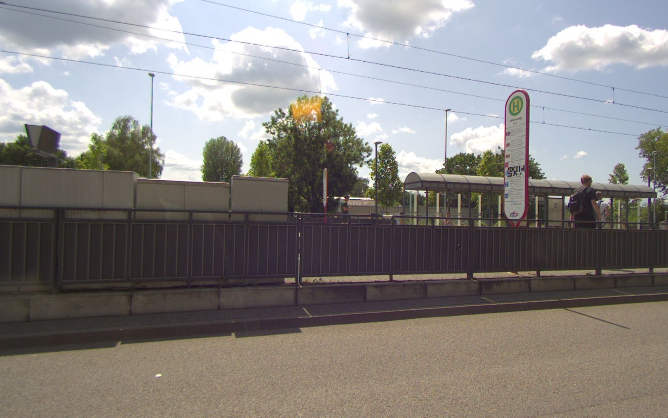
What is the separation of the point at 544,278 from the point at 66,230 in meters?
7.07

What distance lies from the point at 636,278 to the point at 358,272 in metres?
5.68

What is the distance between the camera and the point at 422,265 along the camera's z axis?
231 inches

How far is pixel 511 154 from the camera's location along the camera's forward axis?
6.73 metres

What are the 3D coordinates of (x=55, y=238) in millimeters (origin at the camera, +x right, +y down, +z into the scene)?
(-3208, 327, 4380)

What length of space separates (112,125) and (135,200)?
203 ft

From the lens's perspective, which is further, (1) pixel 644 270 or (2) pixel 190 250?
(1) pixel 644 270

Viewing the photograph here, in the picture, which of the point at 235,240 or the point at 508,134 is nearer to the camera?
the point at 235,240

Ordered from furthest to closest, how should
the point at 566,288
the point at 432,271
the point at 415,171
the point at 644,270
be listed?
1. the point at 415,171
2. the point at 644,270
3. the point at 566,288
4. the point at 432,271

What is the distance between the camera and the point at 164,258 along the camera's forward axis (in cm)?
472

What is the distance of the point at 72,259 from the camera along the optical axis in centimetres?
441

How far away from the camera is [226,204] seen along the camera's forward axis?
500cm

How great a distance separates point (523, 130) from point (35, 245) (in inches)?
287

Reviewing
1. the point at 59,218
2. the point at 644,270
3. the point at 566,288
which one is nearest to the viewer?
the point at 59,218

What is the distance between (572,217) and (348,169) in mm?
42127

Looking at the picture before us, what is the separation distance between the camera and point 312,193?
159 ft

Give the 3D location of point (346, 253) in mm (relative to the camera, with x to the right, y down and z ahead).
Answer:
(187, 624, 5454)

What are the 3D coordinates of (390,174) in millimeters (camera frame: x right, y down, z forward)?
(5868, -3389, 38969)

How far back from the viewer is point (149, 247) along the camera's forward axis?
15.2 ft

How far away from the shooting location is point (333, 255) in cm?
547

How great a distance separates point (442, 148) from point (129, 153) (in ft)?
145

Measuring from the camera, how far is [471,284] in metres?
5.98

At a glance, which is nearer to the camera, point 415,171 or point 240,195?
point 240,195
